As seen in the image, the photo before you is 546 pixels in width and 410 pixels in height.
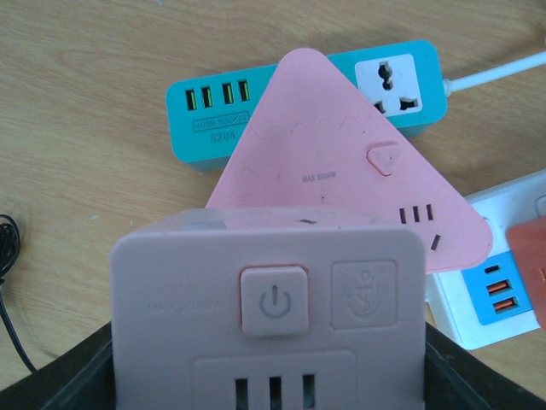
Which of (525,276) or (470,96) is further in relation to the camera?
(470,96)

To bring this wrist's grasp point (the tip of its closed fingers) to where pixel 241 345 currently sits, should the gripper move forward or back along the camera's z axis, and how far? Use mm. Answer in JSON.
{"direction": "back", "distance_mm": 35}

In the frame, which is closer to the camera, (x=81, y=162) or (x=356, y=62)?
(x=356, y=62)

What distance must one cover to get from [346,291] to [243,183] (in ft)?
0.339

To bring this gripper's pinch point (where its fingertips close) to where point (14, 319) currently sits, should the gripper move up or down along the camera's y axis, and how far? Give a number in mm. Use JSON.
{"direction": "down", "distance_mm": 44}

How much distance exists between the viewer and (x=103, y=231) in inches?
8.71

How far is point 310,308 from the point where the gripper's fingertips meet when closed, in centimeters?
3.8

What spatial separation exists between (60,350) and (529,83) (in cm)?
35.3

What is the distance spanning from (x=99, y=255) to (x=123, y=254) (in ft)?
0.604

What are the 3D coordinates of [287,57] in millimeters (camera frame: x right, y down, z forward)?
(8, -70, 161)

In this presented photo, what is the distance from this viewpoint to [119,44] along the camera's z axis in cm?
22.8

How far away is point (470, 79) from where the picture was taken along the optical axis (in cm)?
20.2

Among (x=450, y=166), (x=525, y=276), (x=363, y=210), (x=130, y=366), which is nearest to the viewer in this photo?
(x=130, y=366)

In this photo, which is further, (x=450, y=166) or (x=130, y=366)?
(x=450, y=166)

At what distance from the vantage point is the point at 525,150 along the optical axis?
0.213 metres

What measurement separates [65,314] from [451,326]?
239 mm

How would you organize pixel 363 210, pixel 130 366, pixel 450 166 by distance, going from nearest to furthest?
pixel 130 366 → pixel 363 210 → pixel 450 166

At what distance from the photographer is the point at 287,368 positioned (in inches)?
2.42

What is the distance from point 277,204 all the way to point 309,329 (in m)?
0.099

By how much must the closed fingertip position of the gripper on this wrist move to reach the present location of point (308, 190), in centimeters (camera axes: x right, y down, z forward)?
(1.7, -3.9, 6.2)

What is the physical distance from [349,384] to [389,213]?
10.2cm

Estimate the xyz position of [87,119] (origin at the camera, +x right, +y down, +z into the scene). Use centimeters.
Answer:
(-12.5, -5.7, 22.6)

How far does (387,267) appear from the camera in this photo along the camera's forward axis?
62 millimetres

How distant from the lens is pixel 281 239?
61 millimetres

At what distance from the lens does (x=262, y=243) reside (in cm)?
6.1

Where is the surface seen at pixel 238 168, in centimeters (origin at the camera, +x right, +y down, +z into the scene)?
(-1.5, -1.6, 15.8)

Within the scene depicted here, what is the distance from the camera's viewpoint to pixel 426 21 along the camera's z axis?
22.0 centimetres
